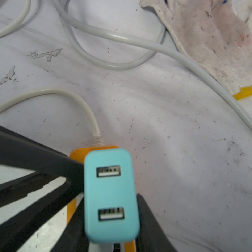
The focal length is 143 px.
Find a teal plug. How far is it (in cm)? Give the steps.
Pixel: (109, 192)
Endpoints: (84, 196), (136, 195)
Span in pixels = sqrt((136 - 84)**2 + (196 - 195)**2) = 52 px
Actual span ~ 2.5 cm
Depth = focal length * actual span / span in pixels = 143 * 2.5 / 52 = 6.9 cm
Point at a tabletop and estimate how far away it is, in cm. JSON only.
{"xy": [195, 152], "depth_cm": 15.0}
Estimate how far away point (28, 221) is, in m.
0.066
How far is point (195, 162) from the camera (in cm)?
14.6
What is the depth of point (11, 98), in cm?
17.3
